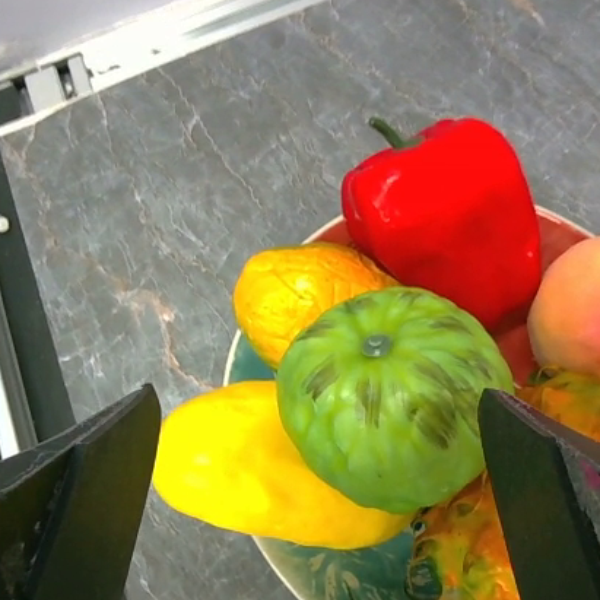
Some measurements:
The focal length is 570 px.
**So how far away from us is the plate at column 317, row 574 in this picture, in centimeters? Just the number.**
25.3

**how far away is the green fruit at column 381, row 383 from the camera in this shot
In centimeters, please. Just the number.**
16.0

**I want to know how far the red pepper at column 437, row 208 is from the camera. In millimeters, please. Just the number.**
219

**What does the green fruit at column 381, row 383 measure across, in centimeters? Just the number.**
6.8

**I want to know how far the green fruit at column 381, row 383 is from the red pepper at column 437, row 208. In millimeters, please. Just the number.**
90

